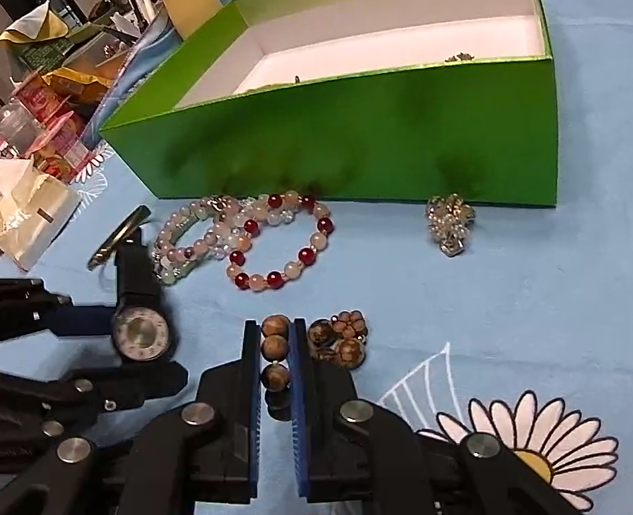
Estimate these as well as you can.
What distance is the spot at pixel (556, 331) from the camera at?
131 mm
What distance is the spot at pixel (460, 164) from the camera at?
161 mm
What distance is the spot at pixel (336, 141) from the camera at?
178 mm
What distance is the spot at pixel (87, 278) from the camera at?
273 mm
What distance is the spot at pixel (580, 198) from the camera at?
156 mm
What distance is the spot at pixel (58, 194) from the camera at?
334 mm
